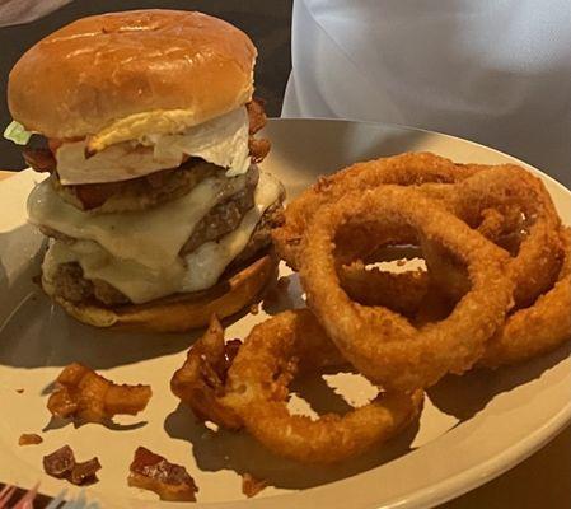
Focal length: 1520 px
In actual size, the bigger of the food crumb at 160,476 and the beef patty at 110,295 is the beef patty.
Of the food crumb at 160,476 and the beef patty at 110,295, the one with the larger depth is the beef patty.
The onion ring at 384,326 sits 61.4 centimetres from the camera.
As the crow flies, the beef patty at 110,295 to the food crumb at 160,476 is 12.1 centimetres.
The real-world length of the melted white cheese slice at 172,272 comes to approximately 11.4 centimetres.
